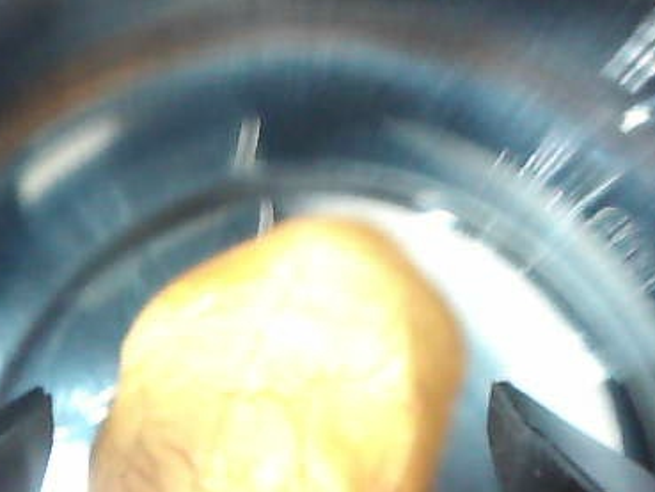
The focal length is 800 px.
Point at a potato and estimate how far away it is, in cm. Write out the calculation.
Location: (268, 448)
Opposite edges: (111, 416), (433, 482)
Size in pixels = √((433 − 111)² + (482 − 416)²) = 329 px
Actual size ≈ 4.1 cm
Distance = focal length × actual size / size in pixels = 800 × 4.1 / 329 = 10.0 cm
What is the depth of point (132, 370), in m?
0.10
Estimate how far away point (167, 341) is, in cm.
10.4
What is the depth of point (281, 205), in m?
0.19
